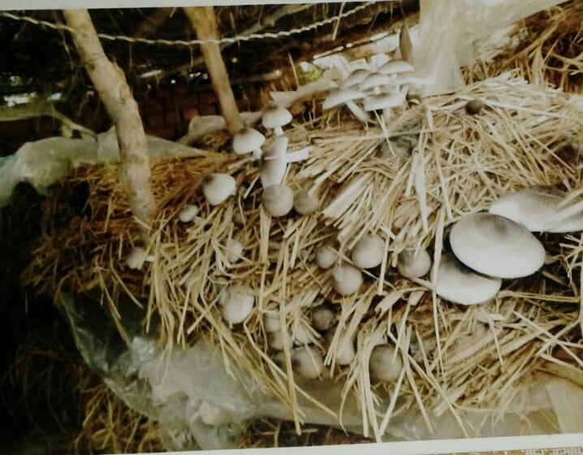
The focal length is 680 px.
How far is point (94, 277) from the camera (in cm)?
79.0
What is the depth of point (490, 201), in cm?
73.2
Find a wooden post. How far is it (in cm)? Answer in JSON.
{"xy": [118, 114], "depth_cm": 80.1}
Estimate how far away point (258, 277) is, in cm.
75.4
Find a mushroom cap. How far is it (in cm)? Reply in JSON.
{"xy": [496, 246], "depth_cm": 68.8}
